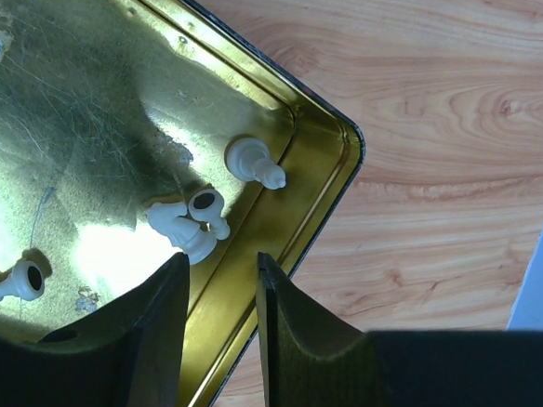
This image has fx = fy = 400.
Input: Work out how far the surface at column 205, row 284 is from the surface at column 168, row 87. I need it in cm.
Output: Close to 9.5 centimeters.
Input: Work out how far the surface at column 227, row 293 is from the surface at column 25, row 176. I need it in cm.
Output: Close to 9.7 centimeters.
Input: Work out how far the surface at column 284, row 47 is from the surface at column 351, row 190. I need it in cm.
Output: Close to 8.6 centimeters.
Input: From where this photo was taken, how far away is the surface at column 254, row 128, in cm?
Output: It's roughly 18.1 centimeters from the lens.
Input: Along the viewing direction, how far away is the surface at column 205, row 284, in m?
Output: About 0.196 meters.
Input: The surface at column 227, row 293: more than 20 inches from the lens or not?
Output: nope
